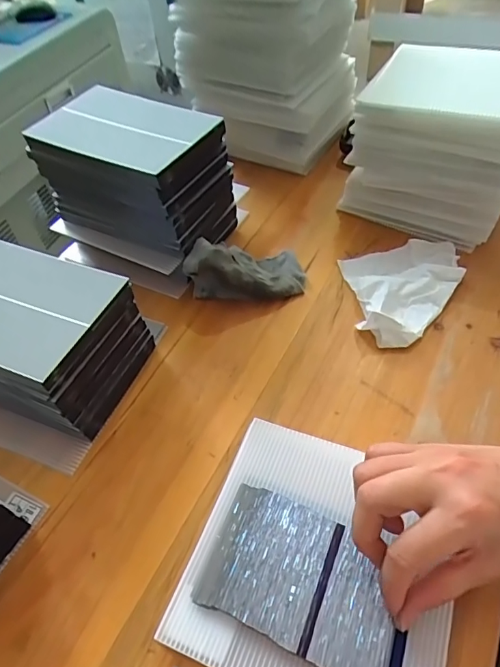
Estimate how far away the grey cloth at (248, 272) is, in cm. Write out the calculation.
Edge pixels: (182, 268), (304, 272)
Real size ≈ 12.1 cm
Size in the image = √((304 - 182)² + (272 - 268)²) = 122 px
Focal length ≈ 470 px
Depth = focal length × real size / size in the image = 470 × 12.1 / 122 = 46.6 cm
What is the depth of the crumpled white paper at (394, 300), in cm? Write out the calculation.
Edge pixels: (358, 301), (466, 269)
Real size ≈ 10.9 cm
Size in the image = √((466 - 358)² + (301 - 269)²) = 113 px
Depth = focal length × real size / size in the image = 470 × 10.9 / 113 = 45.3 cm
